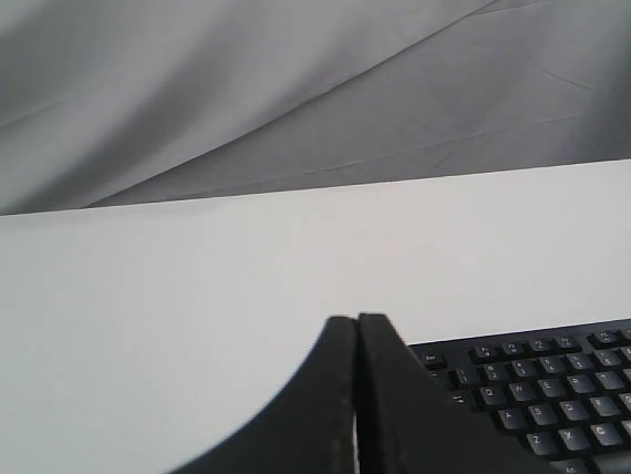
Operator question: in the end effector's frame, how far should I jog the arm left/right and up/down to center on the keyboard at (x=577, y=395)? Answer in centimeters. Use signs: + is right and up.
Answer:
[+13.5, -13.8]
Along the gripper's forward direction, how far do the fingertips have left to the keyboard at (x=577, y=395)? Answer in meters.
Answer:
0.176
